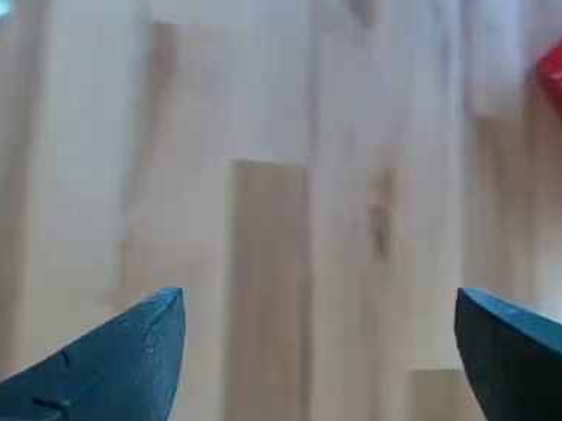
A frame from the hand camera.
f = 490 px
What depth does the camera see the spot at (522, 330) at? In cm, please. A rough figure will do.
8
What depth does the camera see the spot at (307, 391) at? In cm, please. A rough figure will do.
23
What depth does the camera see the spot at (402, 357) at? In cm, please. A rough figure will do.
25
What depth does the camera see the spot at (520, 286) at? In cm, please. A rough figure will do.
28
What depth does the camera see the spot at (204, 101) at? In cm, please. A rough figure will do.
24
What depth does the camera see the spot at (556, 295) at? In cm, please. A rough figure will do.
29
